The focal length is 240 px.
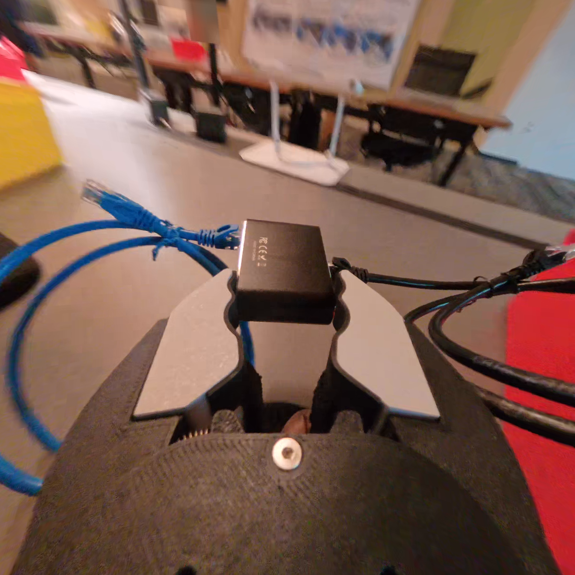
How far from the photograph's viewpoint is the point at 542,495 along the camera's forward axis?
0.142 metres

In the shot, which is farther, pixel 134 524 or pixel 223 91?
pixel 223 91

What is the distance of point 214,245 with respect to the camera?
0.156 meters

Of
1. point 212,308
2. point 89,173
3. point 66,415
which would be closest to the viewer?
point 212,308

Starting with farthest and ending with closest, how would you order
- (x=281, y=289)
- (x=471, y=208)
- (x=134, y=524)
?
(x=471, y=208)
(x=281, y=289)
(x=134, y=524)

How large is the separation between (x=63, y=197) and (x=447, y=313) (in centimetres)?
48.9

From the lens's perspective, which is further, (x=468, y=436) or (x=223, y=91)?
(x=223, y=91)

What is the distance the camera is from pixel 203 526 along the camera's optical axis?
4.1 centimetres

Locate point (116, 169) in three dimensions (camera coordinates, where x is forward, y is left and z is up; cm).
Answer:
(43.2, 30.6, 21.2)

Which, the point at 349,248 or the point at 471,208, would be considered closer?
the point at 349,248

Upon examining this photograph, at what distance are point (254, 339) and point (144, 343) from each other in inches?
6.01

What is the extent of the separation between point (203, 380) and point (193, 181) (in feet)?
1.487

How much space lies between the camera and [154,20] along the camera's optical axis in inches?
99.47

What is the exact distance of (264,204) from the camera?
41.1 cm

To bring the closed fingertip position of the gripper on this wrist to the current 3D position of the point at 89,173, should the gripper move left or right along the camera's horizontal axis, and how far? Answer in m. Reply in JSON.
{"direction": "left", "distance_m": 0.333}

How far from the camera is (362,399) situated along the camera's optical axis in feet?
0.217

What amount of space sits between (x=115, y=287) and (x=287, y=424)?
0.722 ft

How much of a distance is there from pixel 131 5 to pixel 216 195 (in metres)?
3.842

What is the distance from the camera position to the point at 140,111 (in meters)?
0.697

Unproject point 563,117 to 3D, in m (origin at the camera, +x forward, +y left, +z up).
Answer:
(3.049, -3.491, 2.144)

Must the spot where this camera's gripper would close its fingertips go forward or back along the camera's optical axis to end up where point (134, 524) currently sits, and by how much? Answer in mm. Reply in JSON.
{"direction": "back", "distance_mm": 104}

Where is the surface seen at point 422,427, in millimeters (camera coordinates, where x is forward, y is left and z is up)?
(59, -33, -34)

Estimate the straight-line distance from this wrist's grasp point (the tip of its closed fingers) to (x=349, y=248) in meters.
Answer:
0.234

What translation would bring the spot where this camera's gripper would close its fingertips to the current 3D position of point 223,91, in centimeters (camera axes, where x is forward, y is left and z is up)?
(155.5, 45.0, 137.0)

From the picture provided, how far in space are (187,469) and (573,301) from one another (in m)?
0.283

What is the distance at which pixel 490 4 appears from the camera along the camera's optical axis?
3267 mm

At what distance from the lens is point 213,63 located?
133.5cm
